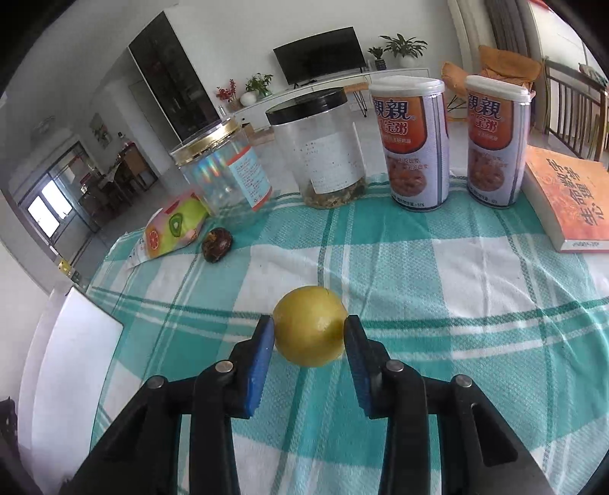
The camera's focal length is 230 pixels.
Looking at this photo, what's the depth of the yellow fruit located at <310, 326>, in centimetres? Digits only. 11.1
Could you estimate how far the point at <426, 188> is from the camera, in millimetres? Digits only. 181
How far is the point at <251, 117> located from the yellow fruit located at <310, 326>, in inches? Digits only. 109.5
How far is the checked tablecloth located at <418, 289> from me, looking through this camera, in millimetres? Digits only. 155
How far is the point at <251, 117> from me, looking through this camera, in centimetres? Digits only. 224.3
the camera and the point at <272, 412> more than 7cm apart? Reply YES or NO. YES.
